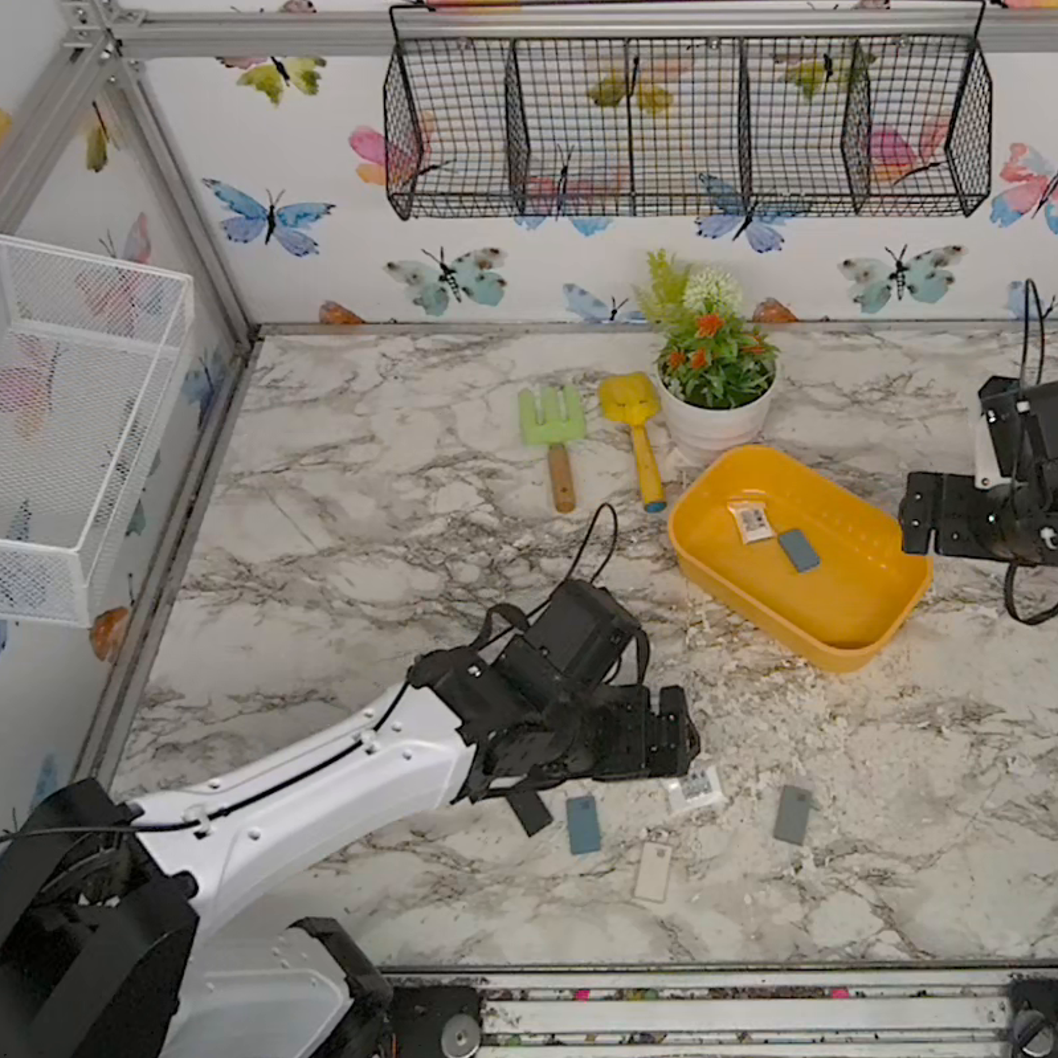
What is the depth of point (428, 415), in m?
1.153
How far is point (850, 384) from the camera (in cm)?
118.5
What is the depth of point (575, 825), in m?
0.861
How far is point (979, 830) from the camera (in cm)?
85.7
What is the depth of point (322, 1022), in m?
0.620
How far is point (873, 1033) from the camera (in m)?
0.768
